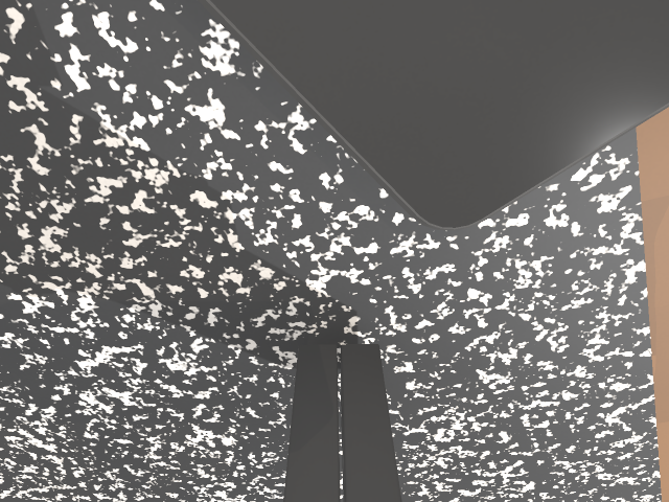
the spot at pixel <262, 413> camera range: 16 cm
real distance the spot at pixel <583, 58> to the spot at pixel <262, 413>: 12 cm
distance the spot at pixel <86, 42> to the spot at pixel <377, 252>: 7 cm
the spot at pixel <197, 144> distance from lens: 10 cm
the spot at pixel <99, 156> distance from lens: 10 cm
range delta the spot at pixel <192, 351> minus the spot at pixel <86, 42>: 5 cm
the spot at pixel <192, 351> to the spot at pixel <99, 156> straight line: 6 cm
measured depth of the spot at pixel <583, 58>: 8 cm
